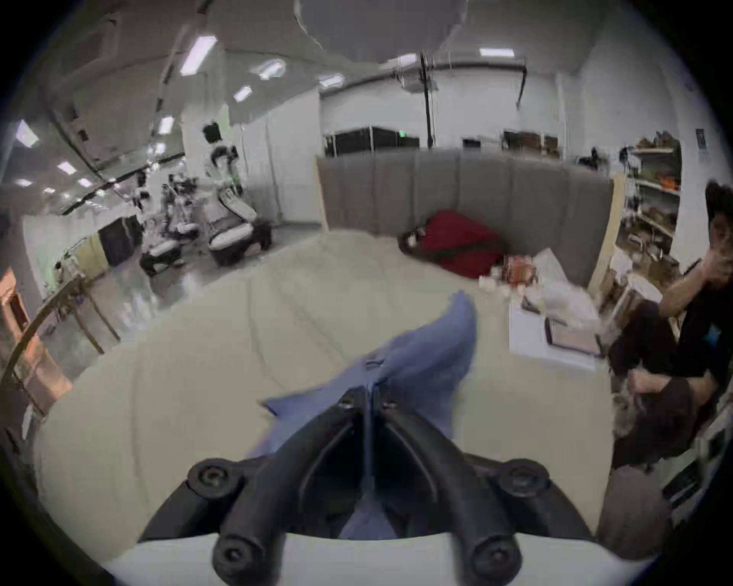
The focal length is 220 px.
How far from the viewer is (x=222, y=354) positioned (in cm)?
37.6

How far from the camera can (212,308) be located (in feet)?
1.737

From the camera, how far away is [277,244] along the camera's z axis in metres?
2.346

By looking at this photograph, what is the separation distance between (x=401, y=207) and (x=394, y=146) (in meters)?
4.014

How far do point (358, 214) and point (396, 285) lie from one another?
1.532 feet

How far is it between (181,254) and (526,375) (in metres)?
4.192

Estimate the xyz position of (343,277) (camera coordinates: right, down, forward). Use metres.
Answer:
(-0.064, -0.046, 0.604)

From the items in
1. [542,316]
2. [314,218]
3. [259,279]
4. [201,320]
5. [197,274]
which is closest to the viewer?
[542,316]

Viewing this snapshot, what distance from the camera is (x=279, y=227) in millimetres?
2976

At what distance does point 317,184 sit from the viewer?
941 mm

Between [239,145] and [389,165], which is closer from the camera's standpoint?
[389,165]

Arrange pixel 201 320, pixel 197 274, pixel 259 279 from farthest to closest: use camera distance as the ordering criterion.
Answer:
1. pixel 197 274
2. pixel 259 279
3. pixel 201 320

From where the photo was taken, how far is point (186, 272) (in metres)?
2.073

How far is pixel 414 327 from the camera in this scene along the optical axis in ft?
1.355

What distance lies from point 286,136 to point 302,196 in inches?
34.01

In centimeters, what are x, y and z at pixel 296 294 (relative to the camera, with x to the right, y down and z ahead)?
(-18.4, 0.2, 55.1)

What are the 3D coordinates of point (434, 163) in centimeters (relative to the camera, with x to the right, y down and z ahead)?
(21.2, -40.8, 58.2)

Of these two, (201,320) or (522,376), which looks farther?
(201,320)

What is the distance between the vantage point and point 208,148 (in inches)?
57.11

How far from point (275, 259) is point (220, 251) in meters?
1.539

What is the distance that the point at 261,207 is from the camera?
3.187 meters

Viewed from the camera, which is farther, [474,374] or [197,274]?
[197,274]

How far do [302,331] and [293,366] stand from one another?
0.299 feet
